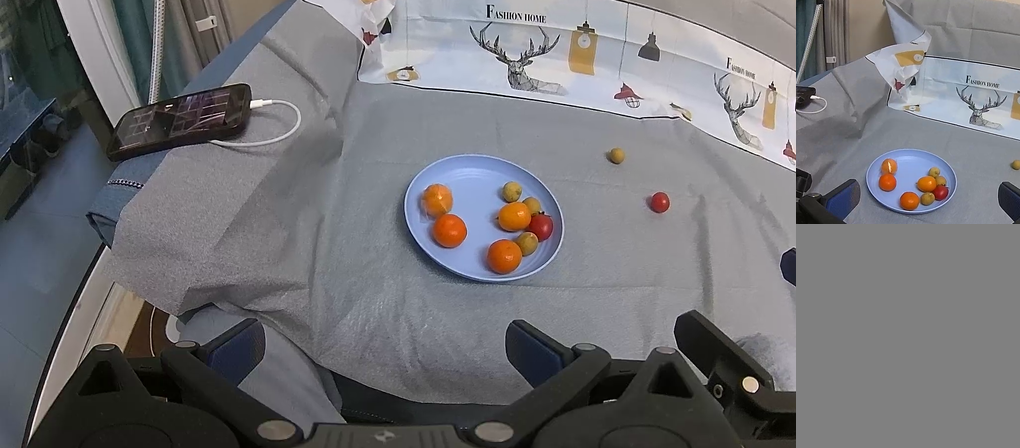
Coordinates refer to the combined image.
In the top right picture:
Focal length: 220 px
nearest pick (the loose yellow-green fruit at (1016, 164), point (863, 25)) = the loose yellow-green fruit at (1016, 164)
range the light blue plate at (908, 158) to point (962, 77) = 41.4 cm
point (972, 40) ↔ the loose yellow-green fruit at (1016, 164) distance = 47.2 cm
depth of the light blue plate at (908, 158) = 53.4 cm
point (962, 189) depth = 46.0 cm
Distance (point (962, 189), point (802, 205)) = 43.8 cm
